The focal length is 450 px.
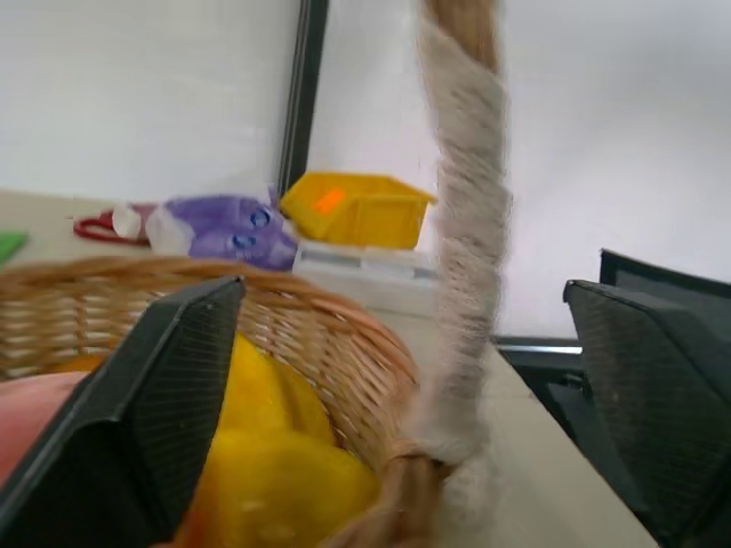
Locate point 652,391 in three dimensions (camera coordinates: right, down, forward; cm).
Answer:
(4.7, 1.9, 7.1)

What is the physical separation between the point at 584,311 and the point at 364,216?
1.640ft

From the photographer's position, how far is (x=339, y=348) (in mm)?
218

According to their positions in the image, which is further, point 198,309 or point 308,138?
point 308,138

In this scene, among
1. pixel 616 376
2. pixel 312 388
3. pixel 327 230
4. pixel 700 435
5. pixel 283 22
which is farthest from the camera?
pixel 283 22

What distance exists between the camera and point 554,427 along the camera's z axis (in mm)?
291

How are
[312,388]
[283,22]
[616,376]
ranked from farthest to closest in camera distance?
[283,22], [312,388], [616,376]

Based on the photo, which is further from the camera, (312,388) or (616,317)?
(312,388)

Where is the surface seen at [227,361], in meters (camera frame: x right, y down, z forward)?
(-0.027, 0.018, 0.092)

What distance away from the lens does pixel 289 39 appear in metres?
0.795

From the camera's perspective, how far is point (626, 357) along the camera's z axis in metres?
0.078

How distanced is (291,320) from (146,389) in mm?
173

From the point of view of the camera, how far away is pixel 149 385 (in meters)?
0.061

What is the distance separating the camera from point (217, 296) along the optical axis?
0.286ft

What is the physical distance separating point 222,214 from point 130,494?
0.424m

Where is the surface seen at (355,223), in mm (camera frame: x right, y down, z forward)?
(-5, -64, 580)

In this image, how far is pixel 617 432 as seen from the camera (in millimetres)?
80

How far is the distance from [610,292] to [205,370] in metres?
0.077

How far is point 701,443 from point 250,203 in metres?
0.470

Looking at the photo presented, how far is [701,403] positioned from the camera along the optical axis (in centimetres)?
6.1

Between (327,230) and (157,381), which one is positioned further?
(327,230)

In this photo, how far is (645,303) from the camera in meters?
0.077
